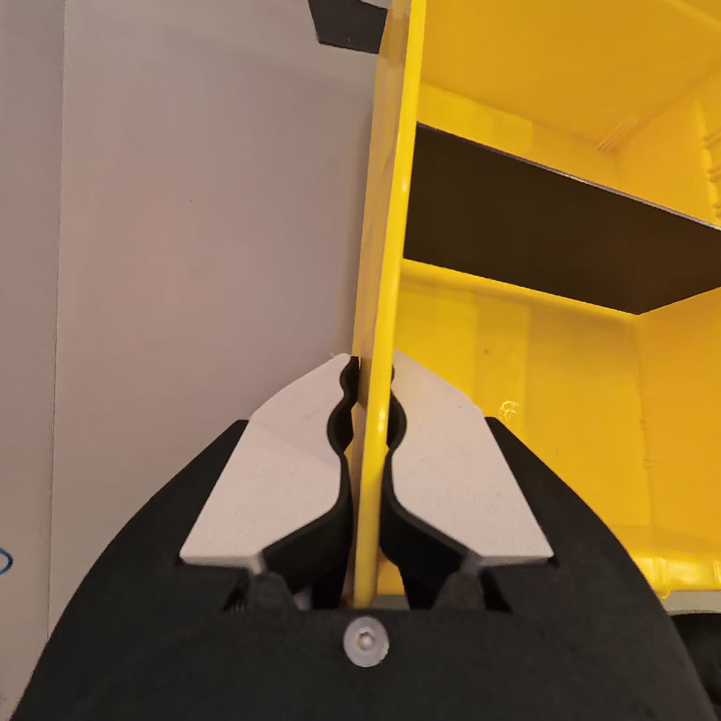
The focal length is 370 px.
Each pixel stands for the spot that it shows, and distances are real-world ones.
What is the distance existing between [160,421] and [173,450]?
14mm

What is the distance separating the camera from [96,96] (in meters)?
0.209

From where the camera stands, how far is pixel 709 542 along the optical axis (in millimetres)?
174

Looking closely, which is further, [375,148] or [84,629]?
[375,148]

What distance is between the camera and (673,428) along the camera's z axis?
20.1 centimetres

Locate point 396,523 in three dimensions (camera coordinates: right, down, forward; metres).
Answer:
(0.007, 0.031, 0.068)

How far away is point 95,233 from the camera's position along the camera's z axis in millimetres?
185

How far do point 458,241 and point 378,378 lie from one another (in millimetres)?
114

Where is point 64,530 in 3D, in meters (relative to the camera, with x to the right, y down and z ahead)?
(-0.116, 0.068, 0.144)

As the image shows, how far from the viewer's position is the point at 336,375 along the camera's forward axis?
0.110m

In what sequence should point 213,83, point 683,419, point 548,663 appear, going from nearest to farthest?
point 548,663
point 683,419
point 213,83

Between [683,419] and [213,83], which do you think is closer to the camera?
[683,419]

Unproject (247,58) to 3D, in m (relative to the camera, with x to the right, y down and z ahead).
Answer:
(-0.069, -0.185, 0.244)

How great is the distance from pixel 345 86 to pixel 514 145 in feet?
0.384

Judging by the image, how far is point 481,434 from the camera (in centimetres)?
8.7

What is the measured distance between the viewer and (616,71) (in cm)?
22.3

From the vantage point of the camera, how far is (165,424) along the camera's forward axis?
165mm

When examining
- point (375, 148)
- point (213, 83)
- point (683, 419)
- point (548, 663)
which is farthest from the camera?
point (213, 83)

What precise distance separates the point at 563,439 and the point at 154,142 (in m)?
0.275

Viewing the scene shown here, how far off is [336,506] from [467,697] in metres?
0.035

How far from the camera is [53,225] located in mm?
232

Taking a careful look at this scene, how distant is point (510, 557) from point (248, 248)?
7.49 inches

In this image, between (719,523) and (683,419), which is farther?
(683,419)
